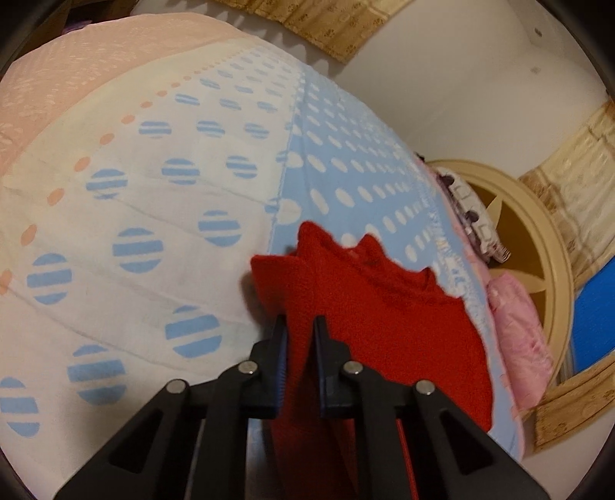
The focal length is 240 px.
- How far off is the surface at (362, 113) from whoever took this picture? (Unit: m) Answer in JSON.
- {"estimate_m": 0.641}
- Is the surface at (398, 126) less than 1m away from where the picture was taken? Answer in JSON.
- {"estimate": false}
